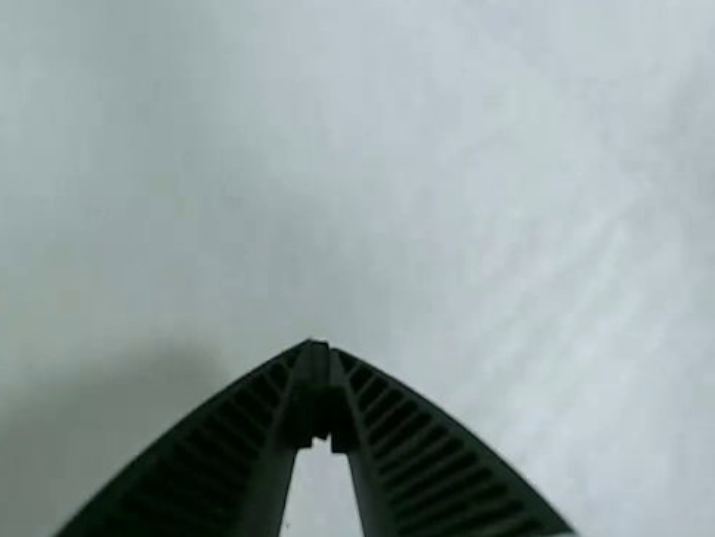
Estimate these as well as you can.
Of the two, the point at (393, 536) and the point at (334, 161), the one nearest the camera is the point at (393, 536).
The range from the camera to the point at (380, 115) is 16 cm.
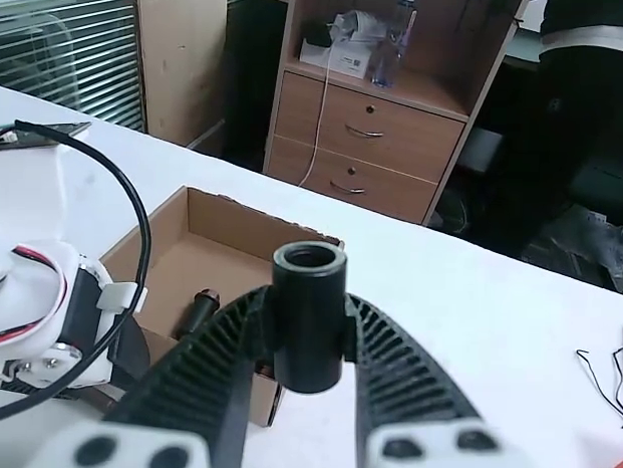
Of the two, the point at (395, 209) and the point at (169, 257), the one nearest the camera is the point at (169, 257).
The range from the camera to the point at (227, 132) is 237 cm.
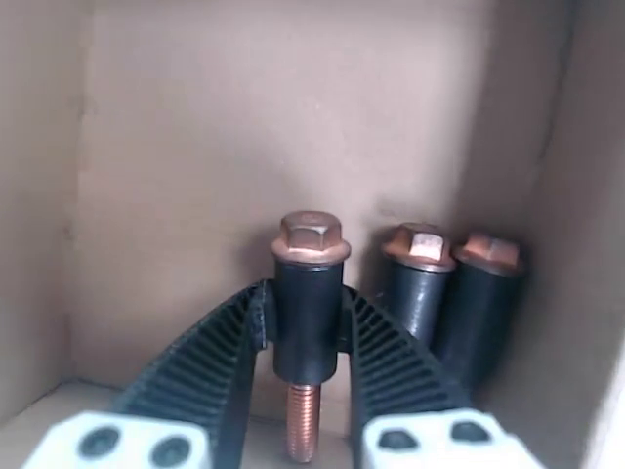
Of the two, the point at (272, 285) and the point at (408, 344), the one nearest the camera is the point at (408, 344).
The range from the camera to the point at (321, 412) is 15 cm.
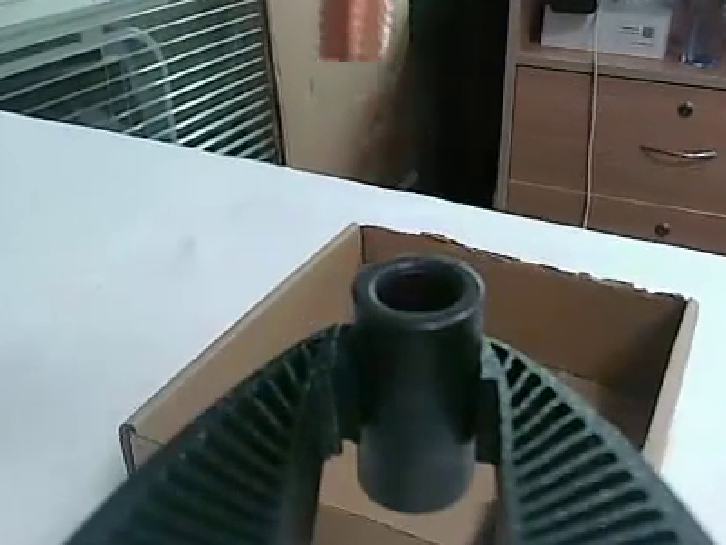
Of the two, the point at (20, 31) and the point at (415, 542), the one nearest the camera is the point at (415, 542).
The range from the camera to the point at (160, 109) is 110 cm.
